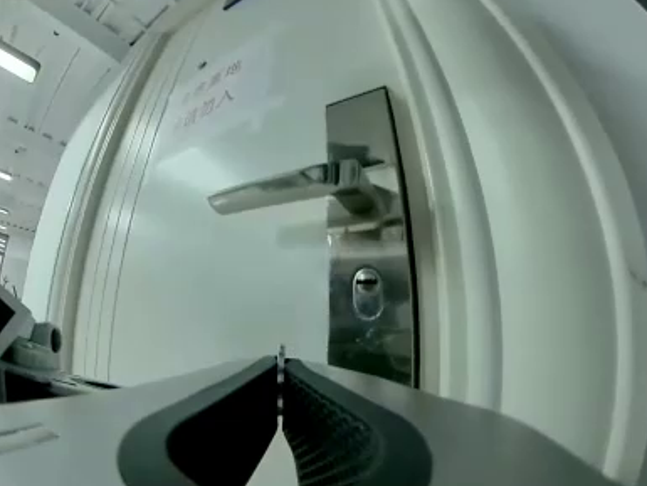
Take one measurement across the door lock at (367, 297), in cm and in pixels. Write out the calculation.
True size ≈ 4.1 cm
Edges: (367, 266), (367, 322)
Size in the image = 322 − 266 = 56 px
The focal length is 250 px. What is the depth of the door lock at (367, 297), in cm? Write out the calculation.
Distance from the camera = focal length × true size ÷ size in the image = 250 × 4.1 ÷ 56 = 18.3 cm
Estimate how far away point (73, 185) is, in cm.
85.4
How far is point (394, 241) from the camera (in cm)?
18.0
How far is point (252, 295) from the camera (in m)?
0.25
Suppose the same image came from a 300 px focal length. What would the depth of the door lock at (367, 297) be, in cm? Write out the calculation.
Distance from the camera = focal length × true size ÷ size in the image = 300 × 4.1 ÷ 56 = 22.0 cm
